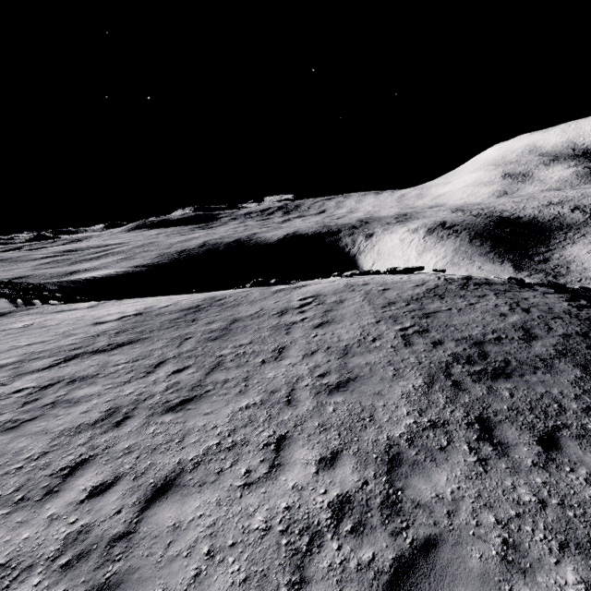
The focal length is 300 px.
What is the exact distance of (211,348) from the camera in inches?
418

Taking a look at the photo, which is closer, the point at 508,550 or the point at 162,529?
the point at 508,550

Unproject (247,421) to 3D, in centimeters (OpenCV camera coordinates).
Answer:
(-107, 285, 668)

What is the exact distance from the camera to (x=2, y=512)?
16.9ft

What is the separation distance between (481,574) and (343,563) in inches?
66.3

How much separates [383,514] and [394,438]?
1599 millimetres

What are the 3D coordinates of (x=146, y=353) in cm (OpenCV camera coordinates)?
(-549, 213, 1088)

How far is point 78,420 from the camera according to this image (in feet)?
24.3

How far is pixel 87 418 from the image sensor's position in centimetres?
745

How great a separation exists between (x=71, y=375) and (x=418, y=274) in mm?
19029

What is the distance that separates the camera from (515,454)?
207 inches

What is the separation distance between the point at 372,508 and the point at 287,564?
1453mm

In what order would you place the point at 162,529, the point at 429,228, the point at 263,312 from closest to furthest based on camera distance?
the point at 162,529 < the point at 263,312 < the point at 429,228

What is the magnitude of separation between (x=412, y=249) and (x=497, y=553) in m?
78.5

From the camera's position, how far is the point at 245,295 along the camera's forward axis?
1712cm

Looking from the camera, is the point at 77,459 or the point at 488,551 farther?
the point at 77,459

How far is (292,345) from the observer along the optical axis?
33.2ft

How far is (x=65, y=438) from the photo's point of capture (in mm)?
6832

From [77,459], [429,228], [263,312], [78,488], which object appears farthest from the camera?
[429,228]

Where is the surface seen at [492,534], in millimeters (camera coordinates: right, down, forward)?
(2705, 3275, 4055)

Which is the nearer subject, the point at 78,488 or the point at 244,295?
the point at 78,488

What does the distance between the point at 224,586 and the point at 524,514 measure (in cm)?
426

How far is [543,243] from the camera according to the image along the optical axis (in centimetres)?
6350
